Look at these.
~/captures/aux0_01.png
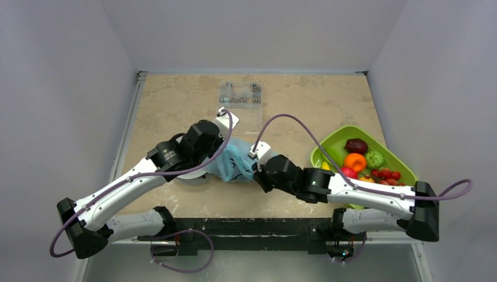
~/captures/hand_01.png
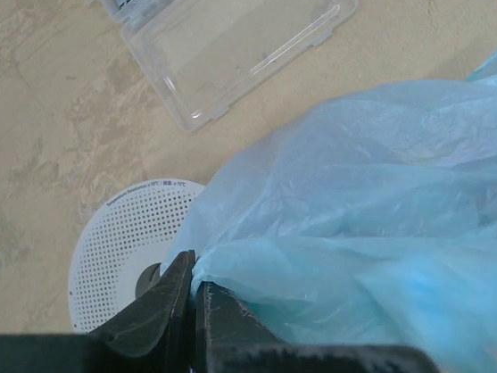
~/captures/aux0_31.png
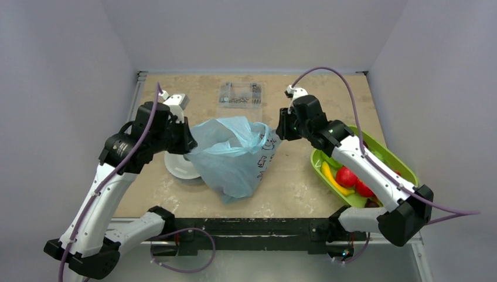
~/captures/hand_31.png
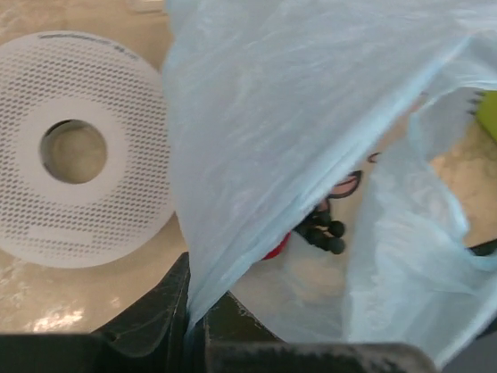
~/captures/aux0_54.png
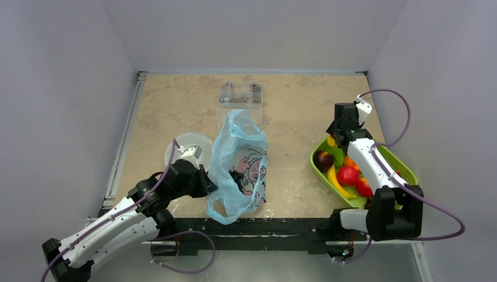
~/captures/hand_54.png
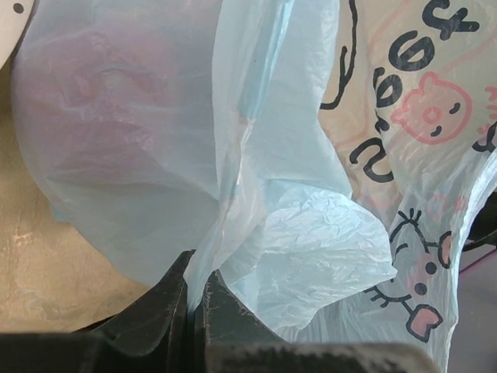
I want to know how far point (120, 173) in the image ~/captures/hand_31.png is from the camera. 32.5 cm
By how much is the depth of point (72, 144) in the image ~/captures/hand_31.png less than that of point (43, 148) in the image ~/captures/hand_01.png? 8.0 cm
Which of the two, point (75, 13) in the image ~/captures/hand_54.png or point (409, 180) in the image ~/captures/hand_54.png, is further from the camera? Point (409, 180) in the image ~/captures/hand_54.png
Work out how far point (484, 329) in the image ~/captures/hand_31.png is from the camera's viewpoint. 54.6 cm
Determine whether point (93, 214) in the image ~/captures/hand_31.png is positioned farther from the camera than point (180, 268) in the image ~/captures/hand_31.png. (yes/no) Yes
